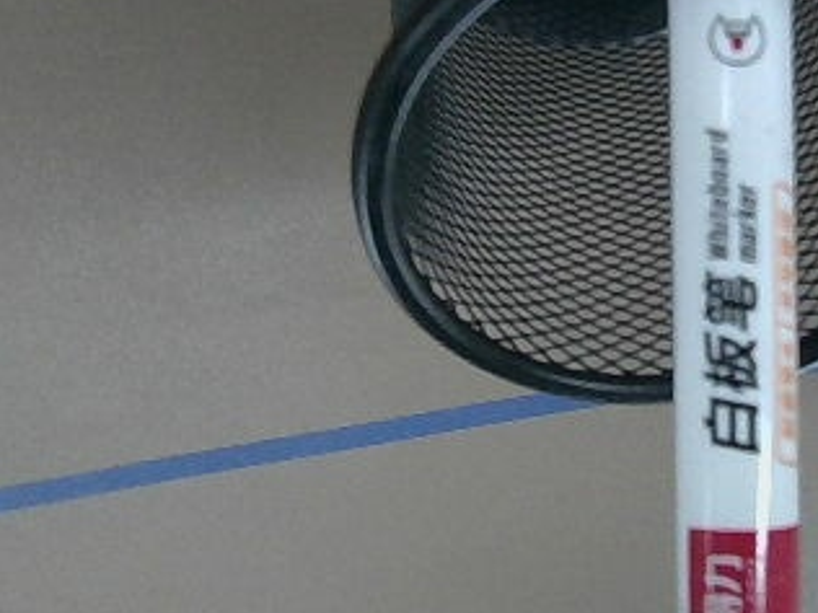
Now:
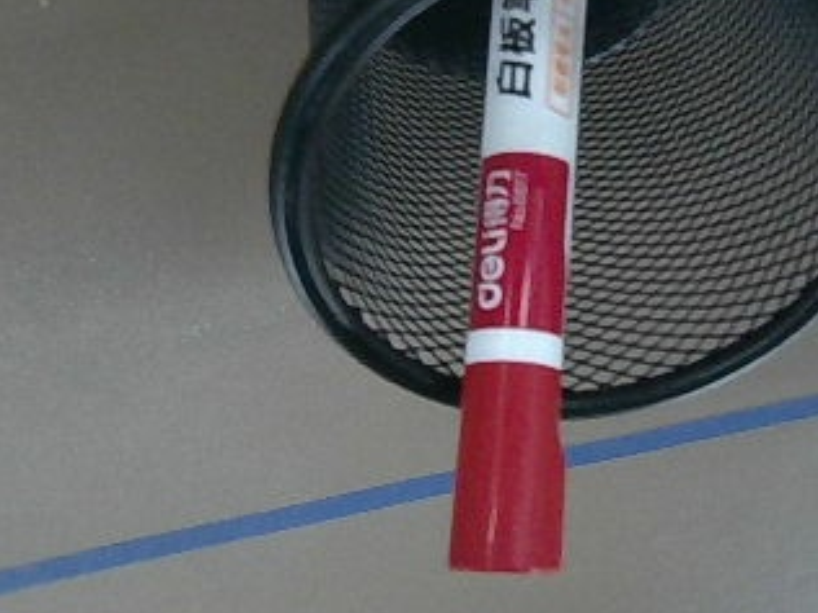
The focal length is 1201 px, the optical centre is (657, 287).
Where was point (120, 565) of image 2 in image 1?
[177, 478]
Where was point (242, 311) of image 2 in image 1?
[309, 220]
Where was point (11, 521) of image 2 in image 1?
[69, 428]
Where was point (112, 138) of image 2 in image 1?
[181, 29]
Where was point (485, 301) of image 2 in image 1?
moved
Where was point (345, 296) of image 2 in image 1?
moved
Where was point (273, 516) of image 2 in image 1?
[332, 435]
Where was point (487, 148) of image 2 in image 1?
moved
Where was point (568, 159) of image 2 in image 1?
moved
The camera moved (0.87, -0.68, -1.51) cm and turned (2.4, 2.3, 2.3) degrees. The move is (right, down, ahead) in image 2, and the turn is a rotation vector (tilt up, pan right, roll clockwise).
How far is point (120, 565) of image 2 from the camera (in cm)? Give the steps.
In image 1: (177, 478)
Lens distortion: small
Corrected for the turn = (177, 478) rotated by (-2.4, -2.3, -2.3) degrees = (125, 554)
Shift in y = 554 - 565 = -11 px
Pixels from centre = 554 - 287 = 267 px
Depth = (focal length * move down - pixels from centre * move ahead) / shift = (1201 * (-0.68) - 267 * (-1.51)) / (-11) = (-816.68 - (-403.17)) / (-11) = -413.51 / (-11) = 37.6 cm
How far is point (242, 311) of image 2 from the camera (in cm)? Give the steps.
In image 1: (309, 220)
Lens distortion: small
Corrected for the turn = (309, 220) rotated by (-2.4, -2.3, -2.3) degrees = (255, 285)
Shift in y = 285 - 311 = -26 px
Pixels from centre = 285 - 287 = -2 px
Depth = (focal length * move down - pixels from centre * move ahead) / shift = (1201 * (-0.68) - (-2) * (-1.51)) / (-26) = (-816.68 - 3.02) / (-26) = -819.7 / (-26) = 31.5 cm
